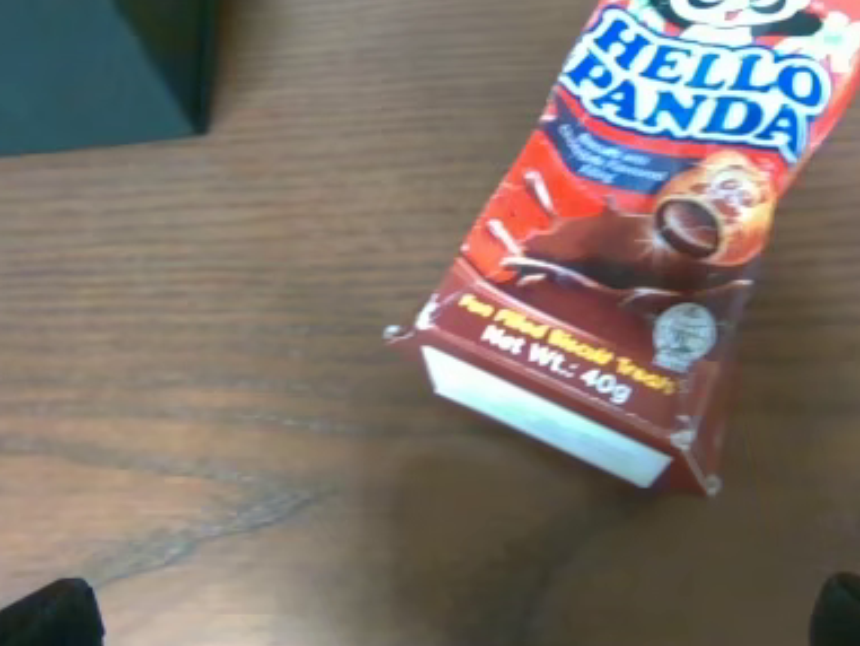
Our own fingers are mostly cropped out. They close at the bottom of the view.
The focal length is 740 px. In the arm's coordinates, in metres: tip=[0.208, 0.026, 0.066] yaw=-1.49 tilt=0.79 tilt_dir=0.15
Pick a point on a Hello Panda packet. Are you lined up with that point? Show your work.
Hello Panda packet: at (572, 335)
Spot straight below the gripper: (471, 639)
Error right in the picture ≈ 0.021 m
Error up in the picture ≈ 0.054 m
Picture right, in the arm's axes = (cos(yaw), sin(yaw)) = (cos(-1.49), sin(-1.49)) = (0.081, -0.997)
Picture up, in the arm's axes = (-sin(yaw), cos(yaw)) = (0.997, 0.081)
Move = error right × picture right + error up × picture up = 0.021 × (0.081, -0.997) + 0.054 × (0.997, 0.081) = (0.056, -0.017) m
New position = tip + move = (0.208, 0.026) + (0.056, -0.017) = (0.264, 0.009) m
Length of the move = √(0.056² + (-0.017)²) = 0.059 m
Lined up (within 0.02 m)? 0.059 ≥ 0.02, so no
